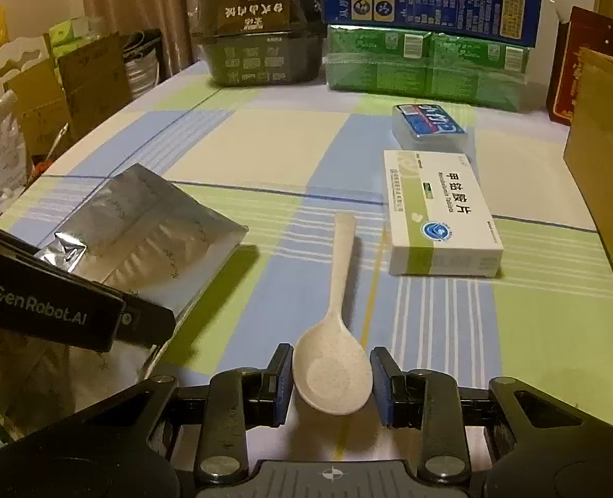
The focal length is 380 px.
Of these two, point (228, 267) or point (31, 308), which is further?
point (228, 267)

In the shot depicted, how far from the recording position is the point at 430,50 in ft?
1.385

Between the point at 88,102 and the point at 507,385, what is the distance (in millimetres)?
1301

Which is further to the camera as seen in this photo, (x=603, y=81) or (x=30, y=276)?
(x=603, y=81)

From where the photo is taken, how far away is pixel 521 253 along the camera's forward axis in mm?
242

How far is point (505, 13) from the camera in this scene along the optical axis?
360mm

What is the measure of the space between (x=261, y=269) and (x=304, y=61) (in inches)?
15.16

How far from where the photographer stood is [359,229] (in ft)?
0.896

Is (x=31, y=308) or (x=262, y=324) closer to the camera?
(x=31, y=308)

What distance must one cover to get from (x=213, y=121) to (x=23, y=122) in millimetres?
951

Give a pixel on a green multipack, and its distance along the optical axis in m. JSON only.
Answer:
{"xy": [420, 69], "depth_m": 0.441}

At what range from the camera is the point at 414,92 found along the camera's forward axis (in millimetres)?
465

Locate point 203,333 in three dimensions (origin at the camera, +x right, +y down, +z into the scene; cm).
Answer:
(-5.8, 4.7, 20.9)

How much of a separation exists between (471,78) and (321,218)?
0.312 m

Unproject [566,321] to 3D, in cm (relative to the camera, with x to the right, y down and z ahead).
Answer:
(15.7, 4.3, 19.3)

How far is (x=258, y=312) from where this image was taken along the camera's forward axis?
0.720 ft

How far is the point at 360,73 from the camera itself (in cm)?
46.8

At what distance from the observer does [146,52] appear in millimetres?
1295
